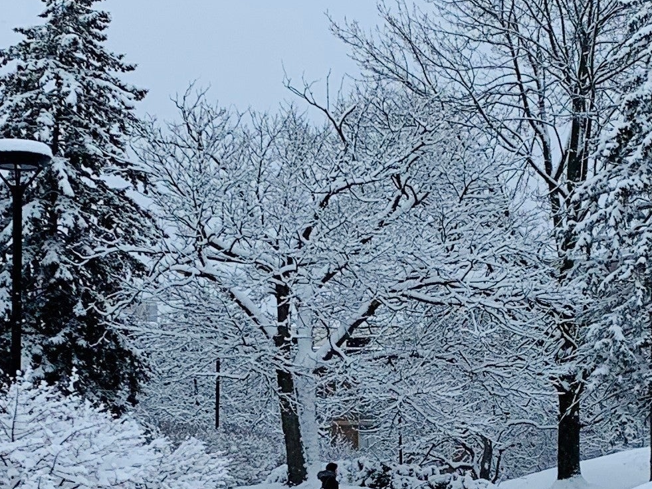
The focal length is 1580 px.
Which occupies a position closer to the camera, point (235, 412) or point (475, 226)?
point (475, 226)

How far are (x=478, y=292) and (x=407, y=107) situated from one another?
20.4 ft

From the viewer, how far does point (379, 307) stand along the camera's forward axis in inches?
1430

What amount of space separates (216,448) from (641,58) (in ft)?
58.7

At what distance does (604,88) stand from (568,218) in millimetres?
3637

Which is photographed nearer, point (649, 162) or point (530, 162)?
point (649, 162)

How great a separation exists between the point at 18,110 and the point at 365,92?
8785 mm

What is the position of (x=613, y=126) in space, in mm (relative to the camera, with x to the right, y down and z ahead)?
(6105, -2512, 33171)

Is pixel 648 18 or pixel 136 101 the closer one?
pixel 648 18

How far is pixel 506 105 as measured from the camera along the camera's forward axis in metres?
40.0

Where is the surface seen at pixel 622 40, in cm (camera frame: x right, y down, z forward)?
(658, -455, 3461)

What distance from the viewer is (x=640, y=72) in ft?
107

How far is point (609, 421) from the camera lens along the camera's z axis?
38.8 meters

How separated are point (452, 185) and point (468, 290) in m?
3.49

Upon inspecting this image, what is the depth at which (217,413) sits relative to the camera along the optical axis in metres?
43.7

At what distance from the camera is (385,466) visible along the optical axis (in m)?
35.5

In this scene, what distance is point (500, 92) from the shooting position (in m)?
39.8

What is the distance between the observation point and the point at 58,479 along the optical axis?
16.5 metres

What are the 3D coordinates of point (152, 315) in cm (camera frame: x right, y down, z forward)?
(-432, 179, 4031)

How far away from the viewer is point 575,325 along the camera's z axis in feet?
121

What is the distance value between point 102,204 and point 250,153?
369cm
